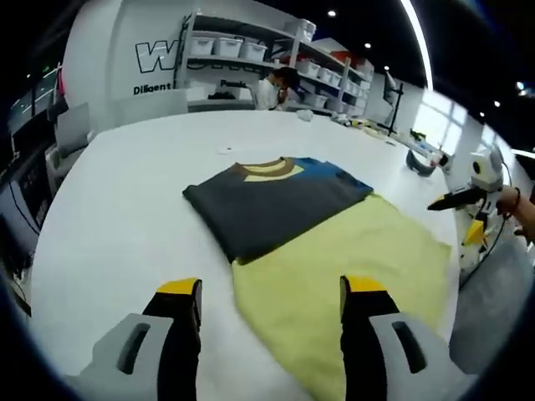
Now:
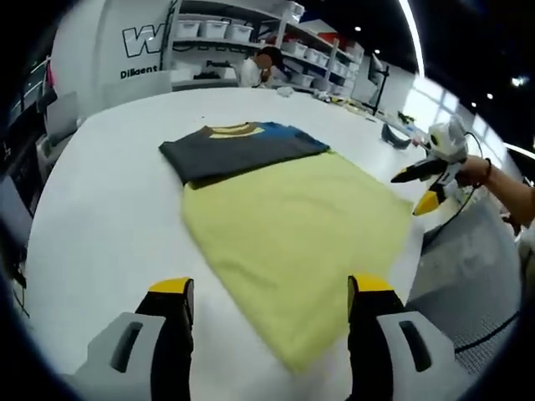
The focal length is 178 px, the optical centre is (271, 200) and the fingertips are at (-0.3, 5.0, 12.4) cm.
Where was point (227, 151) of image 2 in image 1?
[270, 203]
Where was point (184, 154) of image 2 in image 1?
[217, 206]
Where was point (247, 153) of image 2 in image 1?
[293, 205]
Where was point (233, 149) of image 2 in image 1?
[275, 198]
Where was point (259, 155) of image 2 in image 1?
[307, 208]
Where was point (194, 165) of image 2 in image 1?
[234, 226]
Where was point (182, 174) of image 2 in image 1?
[222, 240]
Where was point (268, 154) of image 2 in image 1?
[316, 206]
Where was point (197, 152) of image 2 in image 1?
[234, 203]
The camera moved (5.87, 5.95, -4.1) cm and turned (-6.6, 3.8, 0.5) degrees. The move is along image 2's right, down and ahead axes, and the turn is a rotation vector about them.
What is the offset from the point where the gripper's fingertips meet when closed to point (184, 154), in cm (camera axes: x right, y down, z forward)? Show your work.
Same point in image 1: (217, 206)
Lens distortion: too large to triangulate
Depth by eye ≈ 26.3 cm
Right of the camera ≈ -14.6 cm
Down from the camera ≈ -7.7 cm
From the fingertips = (right, down, depth) − fingertips = (-14.6, -7.7, 26.3) − (-0.3, 5.0, 12.4) = (-14.3, -12.7, 13.9) cm
Between the fingers? no
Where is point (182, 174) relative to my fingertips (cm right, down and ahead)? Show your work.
Same point in image 1: (222, 240)
Lens distortion: too large to triangulate
Depth by eye ≈ 22.1 cm
Right of the camera ≈ -12.3 cm
Down from the camera ≈ -3.6 cm
From the fingertips = (right, down, depth) − fingertips = (-12.3, -3.6, 22.1) − (-0.3, 5.0, 12.4) = (-12.0, -8.6, 9.7) cm
Between the fingers? no
